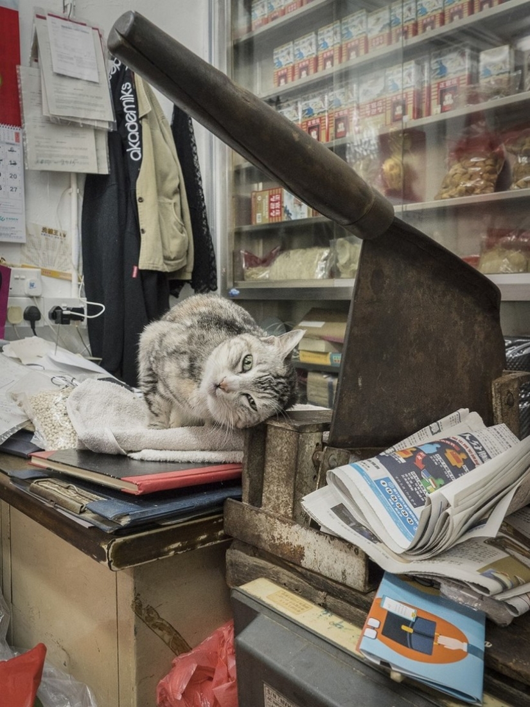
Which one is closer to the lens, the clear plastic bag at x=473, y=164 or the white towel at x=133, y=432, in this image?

The white towel.

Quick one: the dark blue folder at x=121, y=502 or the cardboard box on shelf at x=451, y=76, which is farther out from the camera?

The cardboard box on shelf.

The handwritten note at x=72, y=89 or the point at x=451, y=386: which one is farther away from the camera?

The handwritten note at x=72, y=89.

